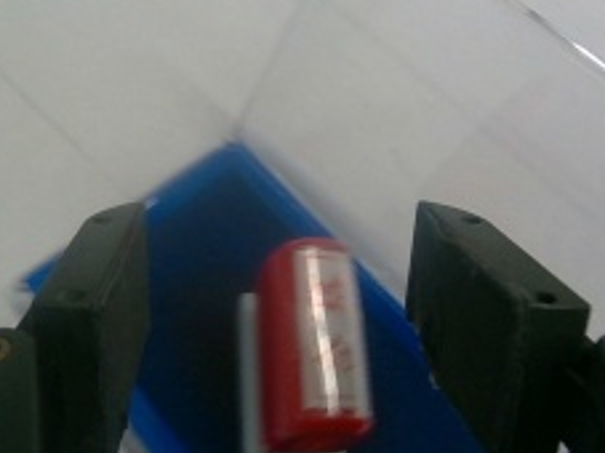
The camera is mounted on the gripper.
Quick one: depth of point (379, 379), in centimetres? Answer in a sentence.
Looking through the camera, point (379, 379) is about 17.0 cm away.
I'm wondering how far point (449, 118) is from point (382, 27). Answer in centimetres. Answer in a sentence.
The Euclidean distance from point (382, 27) to point (449, 118) measures 5.1 cm.
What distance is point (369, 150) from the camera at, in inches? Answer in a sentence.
The distance between the lens and point (369, 150) is 8.8 in.
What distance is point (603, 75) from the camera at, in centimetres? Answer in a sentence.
The distance from the camera to point (603, 75) is 26.6 cm.
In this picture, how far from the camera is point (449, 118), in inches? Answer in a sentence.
Along the camera's viewing axis, point (449, 118) is 9.4 in out.
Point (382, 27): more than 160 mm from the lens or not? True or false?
True
